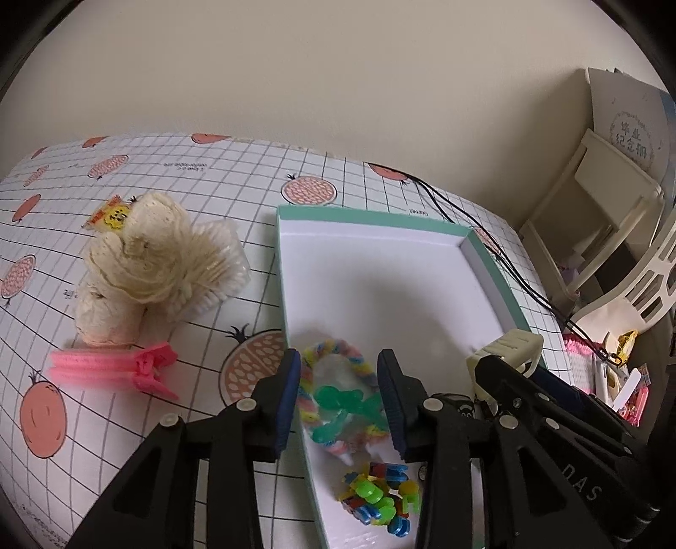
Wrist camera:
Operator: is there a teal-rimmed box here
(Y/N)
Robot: Y
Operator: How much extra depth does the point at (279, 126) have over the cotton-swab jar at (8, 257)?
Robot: I can't spot any cotton-swab jar.
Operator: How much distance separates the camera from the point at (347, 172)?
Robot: Approximately 33.6 centimetres.
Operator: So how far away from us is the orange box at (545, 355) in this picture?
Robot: The camera can't see the orange box from here.
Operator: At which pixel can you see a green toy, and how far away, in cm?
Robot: (338, 399), 14.4 centimetres
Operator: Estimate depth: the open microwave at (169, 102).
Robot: I can't find the open microwave in this picture.
